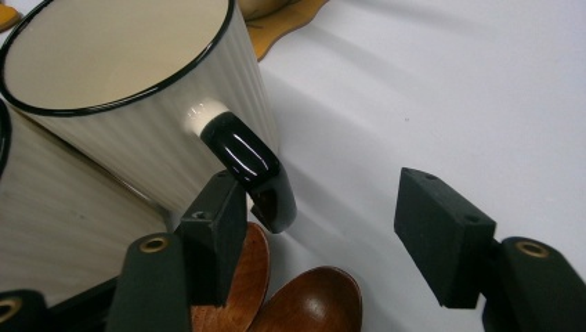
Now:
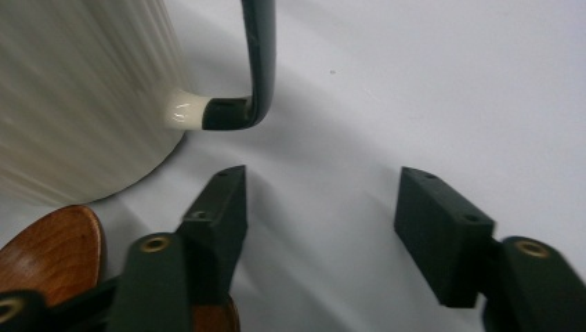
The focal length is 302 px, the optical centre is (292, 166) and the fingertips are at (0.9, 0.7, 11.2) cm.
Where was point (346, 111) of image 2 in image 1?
[419, 150]
